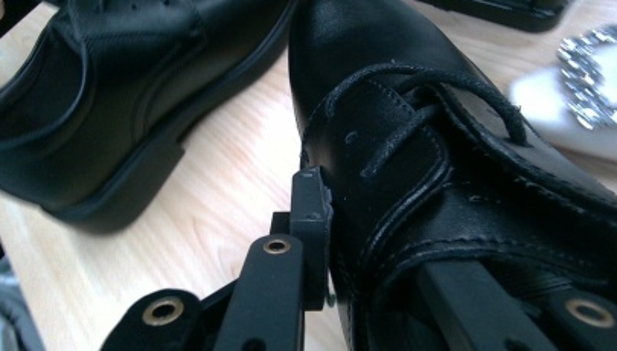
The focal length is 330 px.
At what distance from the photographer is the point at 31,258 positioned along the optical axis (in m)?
0.26

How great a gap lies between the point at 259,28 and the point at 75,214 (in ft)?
0.58

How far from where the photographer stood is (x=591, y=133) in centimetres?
14.6

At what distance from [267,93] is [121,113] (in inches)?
4.02

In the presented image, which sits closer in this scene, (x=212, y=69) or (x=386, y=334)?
(x=386, y=334)

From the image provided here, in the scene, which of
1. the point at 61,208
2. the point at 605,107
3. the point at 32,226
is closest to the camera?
the point at 605,107

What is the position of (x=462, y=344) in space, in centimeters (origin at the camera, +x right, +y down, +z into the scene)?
(2.4, 2.6, 5.0)

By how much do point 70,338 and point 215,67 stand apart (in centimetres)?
20.6

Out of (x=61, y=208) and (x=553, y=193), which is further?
(x=61, y=208)

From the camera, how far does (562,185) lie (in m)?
0.07

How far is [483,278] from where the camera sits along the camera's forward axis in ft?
0.20

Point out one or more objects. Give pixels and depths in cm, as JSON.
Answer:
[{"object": "shoe", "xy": [447, 147], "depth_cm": 8.4}]

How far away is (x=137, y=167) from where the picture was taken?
0.729 ft

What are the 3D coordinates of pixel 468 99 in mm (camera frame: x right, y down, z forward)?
(48, -22, 98)

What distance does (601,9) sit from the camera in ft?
0.66

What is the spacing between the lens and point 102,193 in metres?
0.21

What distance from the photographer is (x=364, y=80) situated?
116 millimetres
